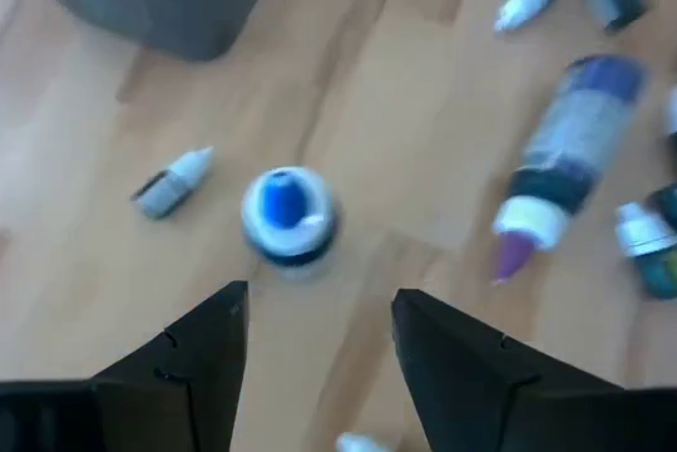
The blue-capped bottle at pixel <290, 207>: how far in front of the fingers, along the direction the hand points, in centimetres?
About 2.4 cm along the axis.
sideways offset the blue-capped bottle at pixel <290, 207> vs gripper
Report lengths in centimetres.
About 0.9 cm left.
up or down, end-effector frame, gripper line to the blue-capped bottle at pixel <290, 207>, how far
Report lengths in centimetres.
I'd say 1.9 cm up.
